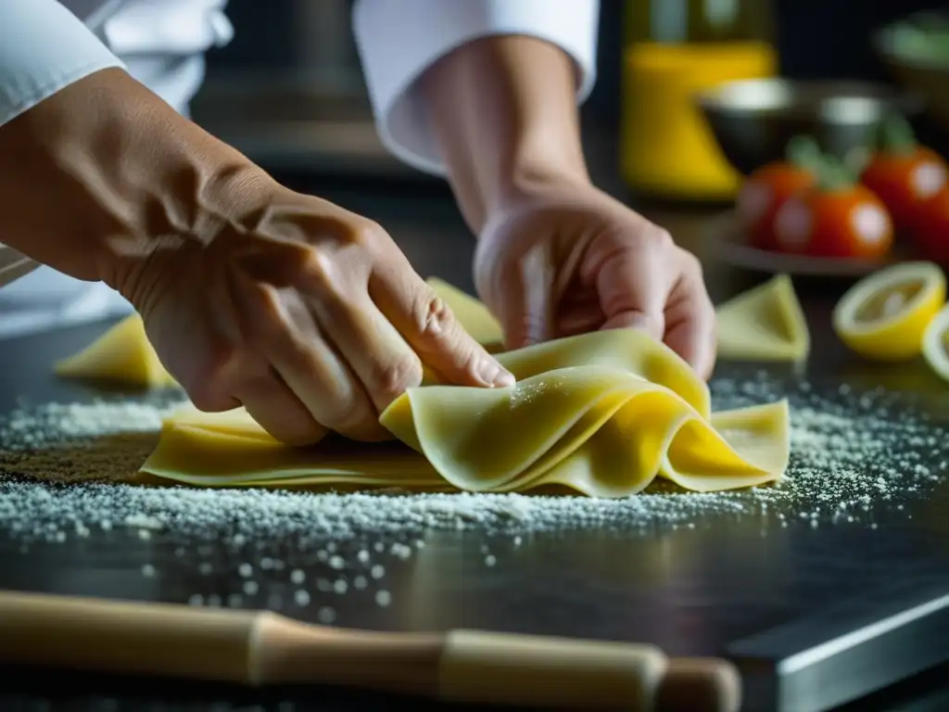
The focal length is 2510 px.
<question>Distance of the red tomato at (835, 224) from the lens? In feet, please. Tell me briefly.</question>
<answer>Measured from the camera, the red tomato at (835, 224) is 4.5 ft away.</answer>
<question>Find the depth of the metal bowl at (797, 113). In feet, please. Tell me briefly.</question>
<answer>From where the picture was taken, the metal bowl at (797, 113) is about 5.1 ft away.</answer>
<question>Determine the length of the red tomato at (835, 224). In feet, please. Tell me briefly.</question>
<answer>The estimate for the length of the red tomato at (835, 224) is 0.2 ft.</answer>
